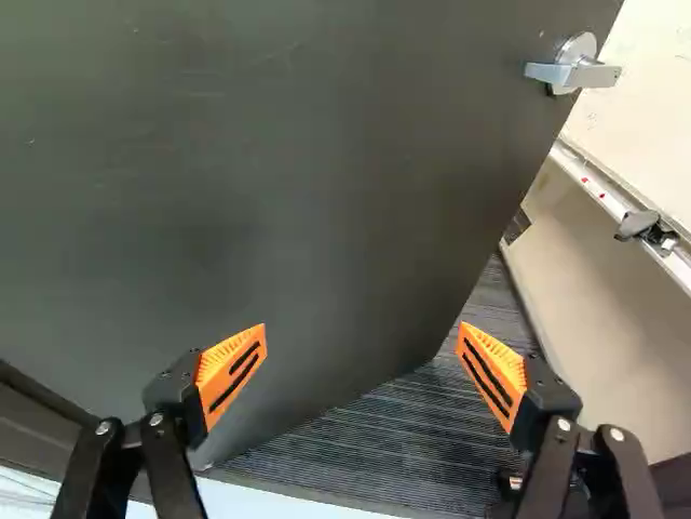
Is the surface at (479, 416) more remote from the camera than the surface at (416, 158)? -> Yes
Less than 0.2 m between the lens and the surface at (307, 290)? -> No
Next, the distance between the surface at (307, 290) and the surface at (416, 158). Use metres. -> Roughly 0.275 m
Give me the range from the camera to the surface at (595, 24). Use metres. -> Roughly 0.341 m
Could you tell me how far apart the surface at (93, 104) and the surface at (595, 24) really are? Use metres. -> Roughly 0.606 m
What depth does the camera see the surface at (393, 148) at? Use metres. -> Roughly 0.344 m
